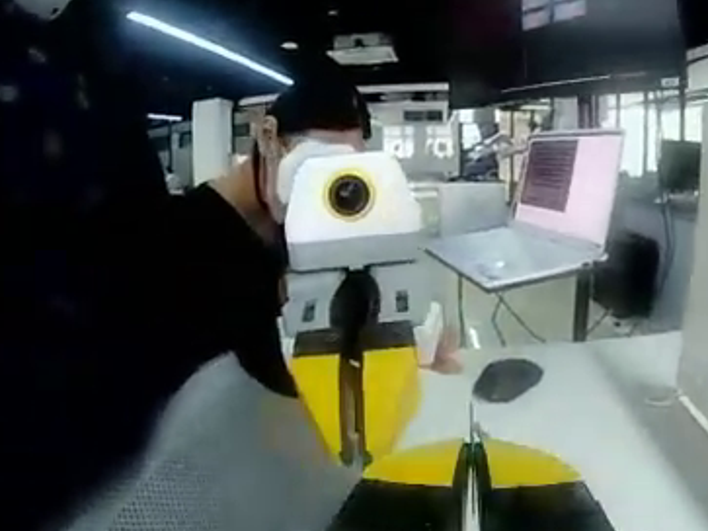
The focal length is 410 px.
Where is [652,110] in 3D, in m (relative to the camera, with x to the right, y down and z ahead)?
(4.016, -2.187, 4.318)

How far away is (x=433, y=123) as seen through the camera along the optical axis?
552.0cm

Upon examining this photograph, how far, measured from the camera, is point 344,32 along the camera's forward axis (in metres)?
4.368

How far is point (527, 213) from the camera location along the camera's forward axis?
0.891 meters

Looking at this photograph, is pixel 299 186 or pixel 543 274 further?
pixel 543 274

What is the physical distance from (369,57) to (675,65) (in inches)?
213.09

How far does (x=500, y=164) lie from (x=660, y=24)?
433.8 centimetres

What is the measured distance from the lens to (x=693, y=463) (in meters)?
0.278

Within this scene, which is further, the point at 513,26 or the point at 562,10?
the point at 513,26

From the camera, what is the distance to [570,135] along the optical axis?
2.471 feet

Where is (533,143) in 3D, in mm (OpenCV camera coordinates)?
(419, -294, 887)

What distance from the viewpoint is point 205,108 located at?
5727mm

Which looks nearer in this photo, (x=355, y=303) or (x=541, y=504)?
(x=541, y=504)

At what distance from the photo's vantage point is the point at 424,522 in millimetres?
66

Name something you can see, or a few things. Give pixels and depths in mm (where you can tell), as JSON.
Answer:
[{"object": "white table", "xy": [636, 412], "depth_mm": 386}, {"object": "dark mouse", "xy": [506, 379], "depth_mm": 511}, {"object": "hook assembly", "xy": [472, 438]}, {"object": "laptop", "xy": [549, 205], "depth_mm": 810}]

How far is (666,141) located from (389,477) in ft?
9.605

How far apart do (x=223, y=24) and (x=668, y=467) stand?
4.708 metres

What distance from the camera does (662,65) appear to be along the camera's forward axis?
0.429 meters
